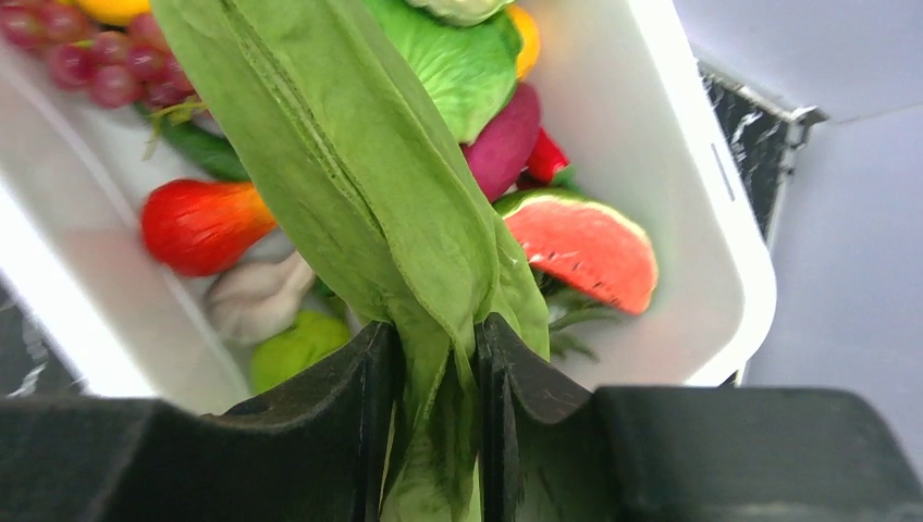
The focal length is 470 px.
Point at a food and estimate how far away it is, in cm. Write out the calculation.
Location: (206, 220)
Opposite edges: (208, 182), (208, 274)
Apparent size = 274 - 182 = 92 px
Physical size ≈ 5.2 cm
Distance from the camera = focal length * physical size / apparent size = 470 * 5.2 / 92 = 26.6 cm
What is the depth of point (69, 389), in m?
0.283
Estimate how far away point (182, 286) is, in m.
0.275
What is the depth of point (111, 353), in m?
0.169
